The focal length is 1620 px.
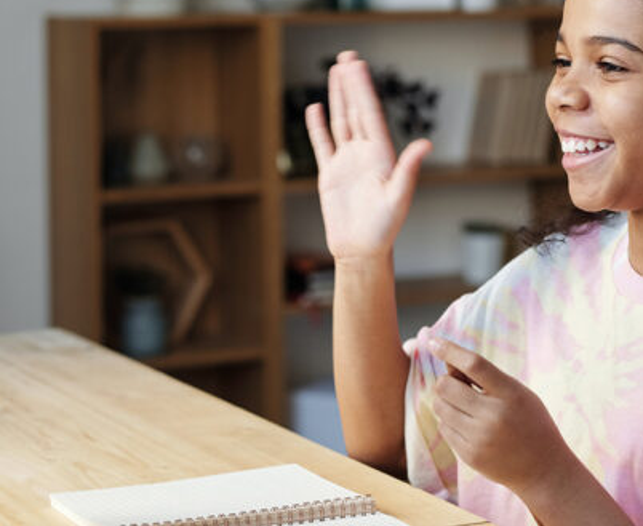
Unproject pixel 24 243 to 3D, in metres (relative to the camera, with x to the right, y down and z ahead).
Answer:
(-0.72, -0.05, 3.99)

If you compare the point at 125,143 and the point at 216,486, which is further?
the point at 125,143

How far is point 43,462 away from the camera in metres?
1.67

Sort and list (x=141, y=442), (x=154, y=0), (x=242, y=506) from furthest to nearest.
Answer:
(x=154, y=0), (x=141, y=442), (x=242, y=506)

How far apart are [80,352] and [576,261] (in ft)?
2.60

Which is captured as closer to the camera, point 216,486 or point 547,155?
point 216,486

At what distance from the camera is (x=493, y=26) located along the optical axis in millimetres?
4489

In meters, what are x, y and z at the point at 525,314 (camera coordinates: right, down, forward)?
(0.23, 0.06, 1.82)

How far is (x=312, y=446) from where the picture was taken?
1.72 metres

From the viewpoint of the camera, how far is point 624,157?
157 centimetres

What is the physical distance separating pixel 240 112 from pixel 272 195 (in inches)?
10.3

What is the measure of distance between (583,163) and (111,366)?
82 centimetres

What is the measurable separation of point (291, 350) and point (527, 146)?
2.76 ft

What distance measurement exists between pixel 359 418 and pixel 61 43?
225cm

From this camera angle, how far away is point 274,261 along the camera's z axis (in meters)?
3.98

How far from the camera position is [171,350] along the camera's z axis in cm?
398

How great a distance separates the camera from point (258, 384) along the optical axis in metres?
4.08

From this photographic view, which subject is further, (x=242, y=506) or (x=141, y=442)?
(x=141, y=442)

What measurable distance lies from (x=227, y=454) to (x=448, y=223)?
9.36 feet

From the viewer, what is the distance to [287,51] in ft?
14.0

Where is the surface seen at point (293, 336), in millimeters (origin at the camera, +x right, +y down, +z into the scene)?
(-76, 199, 4377)

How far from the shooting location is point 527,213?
4.54 m

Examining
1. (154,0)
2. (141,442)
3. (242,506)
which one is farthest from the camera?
(154,0)
